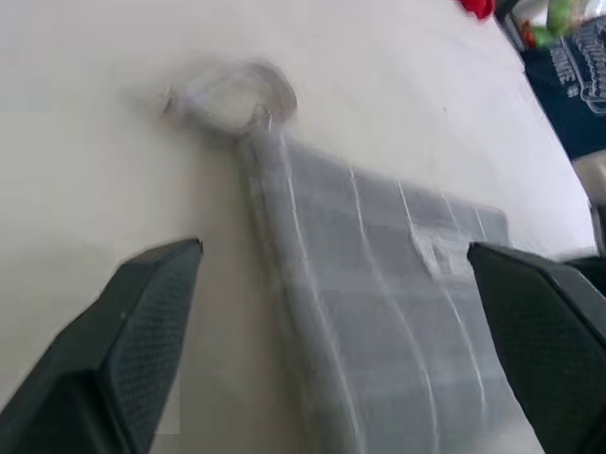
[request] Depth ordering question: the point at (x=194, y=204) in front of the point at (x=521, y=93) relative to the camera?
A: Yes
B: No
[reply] A
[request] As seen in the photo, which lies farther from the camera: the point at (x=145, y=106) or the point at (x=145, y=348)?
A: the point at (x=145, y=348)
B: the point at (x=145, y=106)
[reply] B
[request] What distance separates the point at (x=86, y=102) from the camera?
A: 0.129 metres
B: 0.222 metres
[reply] A
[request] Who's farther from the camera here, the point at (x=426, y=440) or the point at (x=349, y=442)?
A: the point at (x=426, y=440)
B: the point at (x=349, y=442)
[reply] A
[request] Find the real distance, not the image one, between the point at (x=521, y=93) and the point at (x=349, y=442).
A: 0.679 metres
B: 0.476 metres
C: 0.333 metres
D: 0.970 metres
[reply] A
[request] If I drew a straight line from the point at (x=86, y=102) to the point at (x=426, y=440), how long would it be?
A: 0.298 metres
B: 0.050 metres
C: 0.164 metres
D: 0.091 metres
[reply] C
